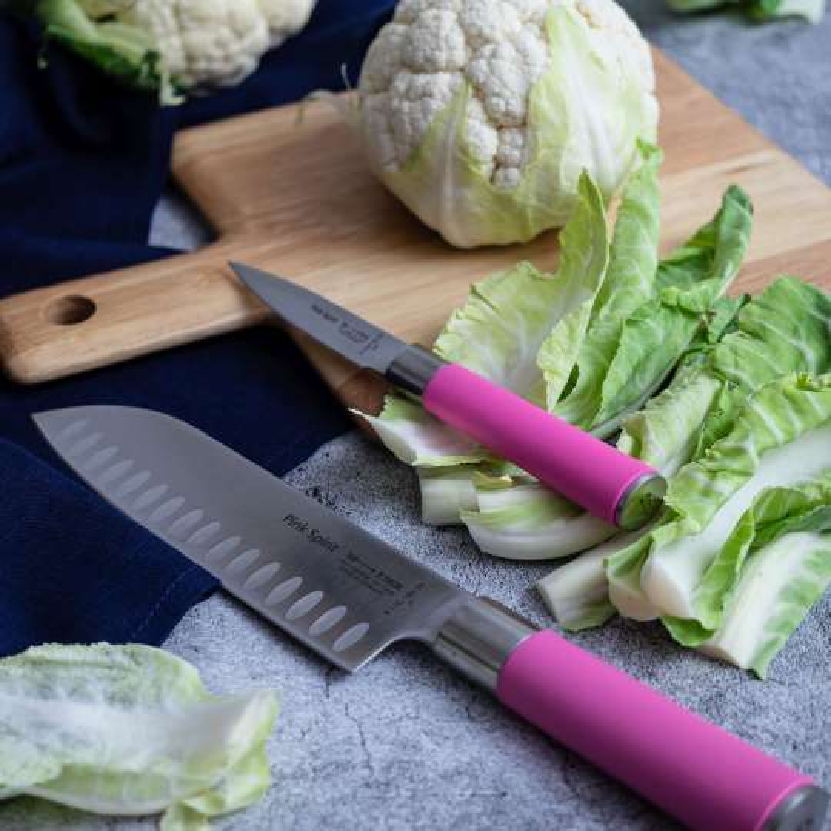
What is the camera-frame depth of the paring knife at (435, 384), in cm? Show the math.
Edge pixels: (237, 276), (662, 502)
Physical span across the line of sight ≈ 17.7 cm
Apparent span = sqrt((662 - 237)^2 + (502 - 276)^2) = 481 px
Focal length ≈ 2260 px
Distance from the camera = focal length * physical span / apparent span = 2260 * 17.7 / 481 = 83.2 cm
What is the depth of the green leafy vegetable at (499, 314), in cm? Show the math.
Edge pixels: (610, 218), (404, 463)
Physical span across the line of sight ≈ 12.5 cm
Apparent span = sqrt((610 - 404)^2 + (463 - 218)^2) = 320 px
Distance from the camera = focal length * physical span / apparent span = 2260 * 12.5 / 320 = 88.3 cm
